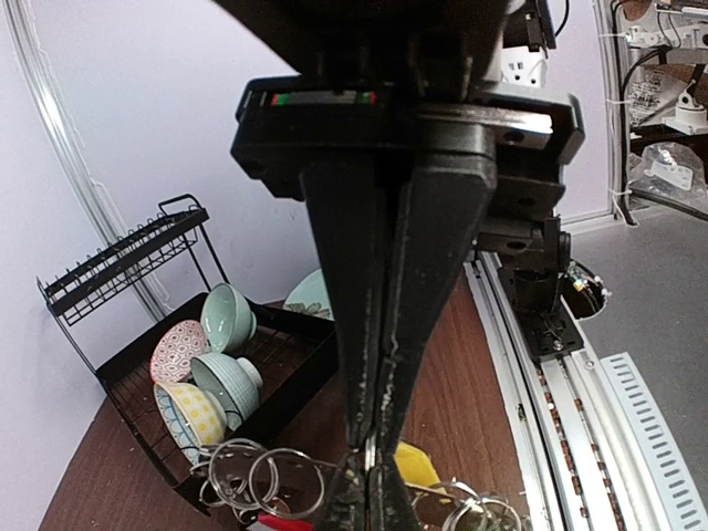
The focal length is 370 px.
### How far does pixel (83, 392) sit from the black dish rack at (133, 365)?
Estimated: 11.8 centimetres.

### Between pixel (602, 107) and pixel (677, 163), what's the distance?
Best guess: 27.0 centimetres.

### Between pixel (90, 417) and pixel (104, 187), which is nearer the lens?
Pixel (90, 417), I think.

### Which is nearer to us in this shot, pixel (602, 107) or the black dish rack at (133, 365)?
Going with pixel (602, 107).

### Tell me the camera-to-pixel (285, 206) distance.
Estimated at 65.6 centimetres.

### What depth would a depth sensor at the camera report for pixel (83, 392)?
54.0 centimetres from the camera.

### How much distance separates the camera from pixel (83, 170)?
I'd estimate 62.0 centimetres.

